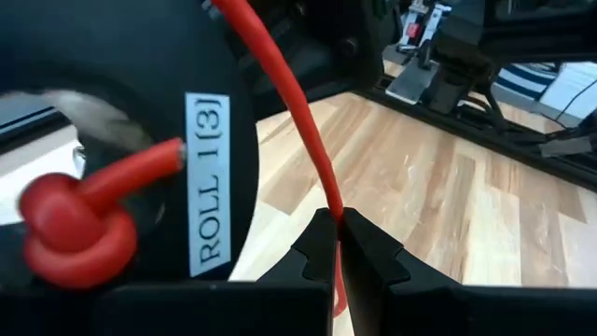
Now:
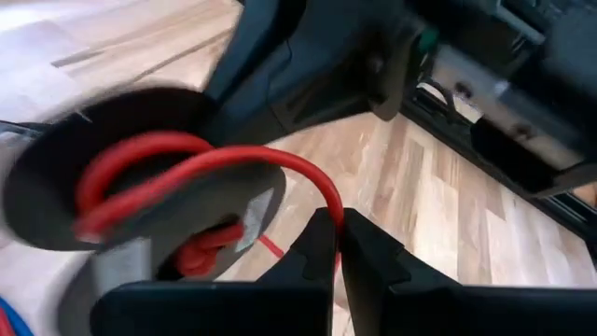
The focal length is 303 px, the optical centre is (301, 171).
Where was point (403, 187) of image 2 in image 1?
[453, 198]
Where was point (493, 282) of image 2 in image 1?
[571, 285]
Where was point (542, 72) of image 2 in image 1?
moved
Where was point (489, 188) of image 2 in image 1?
[561, 191]
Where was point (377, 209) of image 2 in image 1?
[425, 219]
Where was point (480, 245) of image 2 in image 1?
[551, 248]
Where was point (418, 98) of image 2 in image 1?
[462, 115]
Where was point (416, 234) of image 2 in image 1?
[469, 240]
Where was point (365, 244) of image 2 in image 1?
on the gripper
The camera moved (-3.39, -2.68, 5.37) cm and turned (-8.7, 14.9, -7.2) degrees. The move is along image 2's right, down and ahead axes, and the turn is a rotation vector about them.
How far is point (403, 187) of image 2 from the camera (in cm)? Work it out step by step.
In image 1: (453, 198)
Lens distortion: small
Corrected for the turn = (453, 198) rotated by (8.7, -14.9, 7.2) degrees = (362, 164)
Parallax in x = 362 - 403 = -41 px
Pixels from centre = 362 - 301 = 61 px
Depth = (focal length · move right - pixels from centre · move ahead) / parallax = (303 · (-3.39) - 61 · 5.37) / (-41) = (-1027.17 - 327.57) / (-41) = -1354.74 / (-41) = 33.0 cm
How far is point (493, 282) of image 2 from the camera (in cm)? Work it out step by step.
In image 1: (571, 285)
Lens distortion: small
Corrected for the turn = (571, 285) rotated by (8.7, -14.9, 7.2) degrees = (436, 243)
Parallax in x = 436 - 493 = -57 px
Pixels from centre = 436 - 301 = 135 px
Depth = (focal length · move right - pixels from centre · move ahead) / parallax = (303 · (-3.39) - 135 · 5.37) / (-57) = (-1027.17 - 724.95) / (-57) = -1752.12 / (-57) = 30.7 cm
